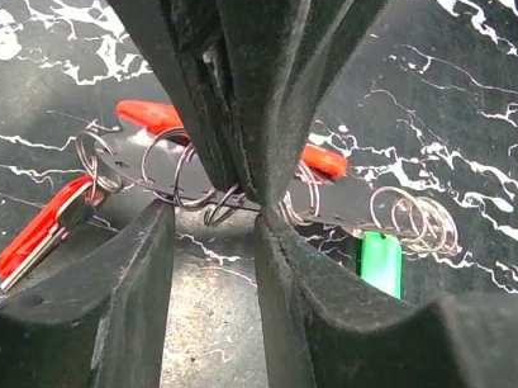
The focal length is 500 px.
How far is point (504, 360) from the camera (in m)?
0.031
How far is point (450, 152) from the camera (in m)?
0.285
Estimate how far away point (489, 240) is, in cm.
27.3
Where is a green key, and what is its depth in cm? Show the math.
Pixel: (380, 263)
Opposite edges: (360, 263), (400, 265)
Span in the image = sqrt((400 - 360)**2 + (265 - 263)**2) = 40 px
Physical span ~ 2.0 cm
Distance from the camera = focal length * physical span / span in the image = 500 * 2.0 / 40 = 25.0 cm
